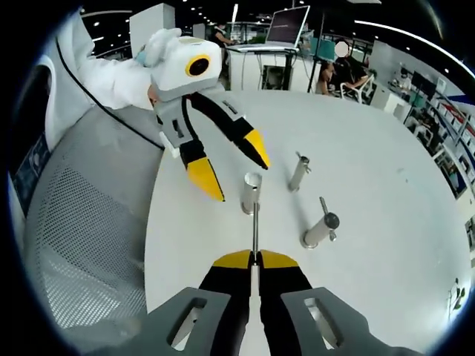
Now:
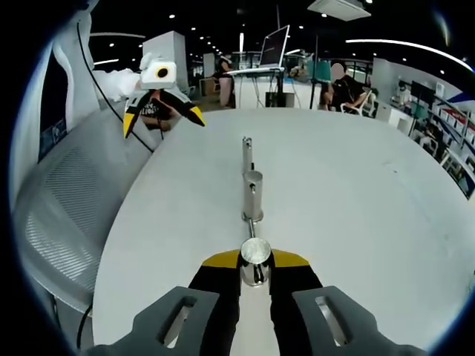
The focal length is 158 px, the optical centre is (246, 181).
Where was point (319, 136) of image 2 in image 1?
[342, 135]
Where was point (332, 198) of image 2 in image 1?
[364, 216]
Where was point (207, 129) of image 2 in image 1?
hidden
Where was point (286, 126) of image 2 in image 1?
[308, 120]
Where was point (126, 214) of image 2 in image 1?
[157, 251]
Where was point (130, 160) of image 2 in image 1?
[136, 167]
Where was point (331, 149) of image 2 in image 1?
[356, 154]
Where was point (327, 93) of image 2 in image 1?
[327, 70]
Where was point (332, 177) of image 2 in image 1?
[362, 191]
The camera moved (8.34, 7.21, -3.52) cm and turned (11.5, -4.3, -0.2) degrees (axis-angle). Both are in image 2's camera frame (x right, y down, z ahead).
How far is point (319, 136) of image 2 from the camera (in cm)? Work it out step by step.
Match in image 1: (342, 135)
Lens distortion: too large to triangulate
Estimated depth: about 38.3 cm
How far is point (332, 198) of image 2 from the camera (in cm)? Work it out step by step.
Match in image 1: (364, 216)
Lens distortion: too large to triangulate
Estimated depth: about 21.1 cm
